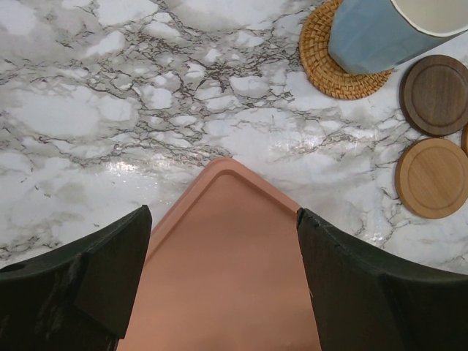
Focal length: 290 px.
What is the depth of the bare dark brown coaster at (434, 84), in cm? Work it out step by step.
Actual size ~ 8.8 cm
Edge pixels: (433, 55), (433, 135)
Size in the image = 135 - 55 = 80 px
Distance from the camera = focal length * actual size / size in the image = 290 * 8.8 / 80 = 31.9 cm
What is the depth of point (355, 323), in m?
0.080
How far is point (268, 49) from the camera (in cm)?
29.7
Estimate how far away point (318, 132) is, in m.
0.304
